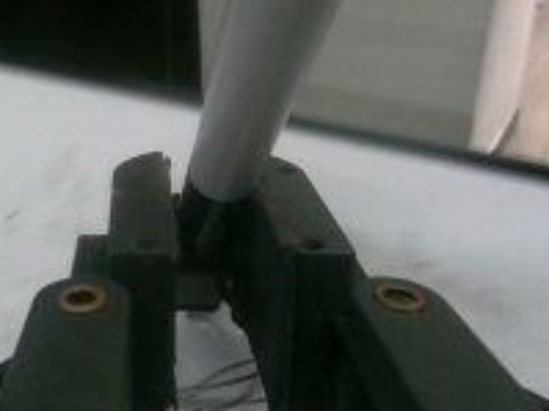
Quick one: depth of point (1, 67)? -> approx. 168 mm
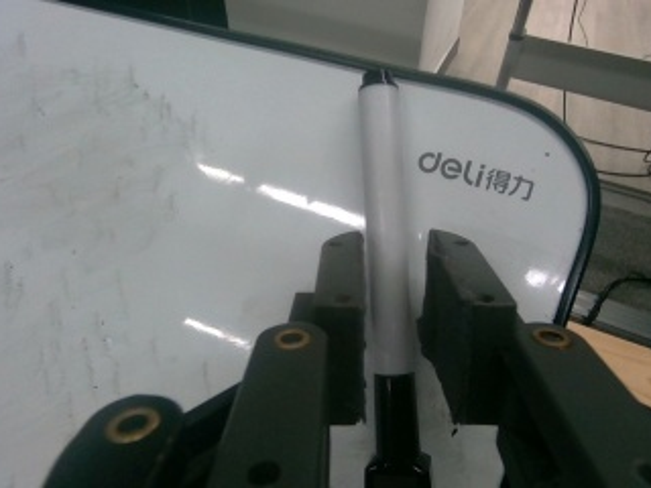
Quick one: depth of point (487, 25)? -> approx. 2435 mm
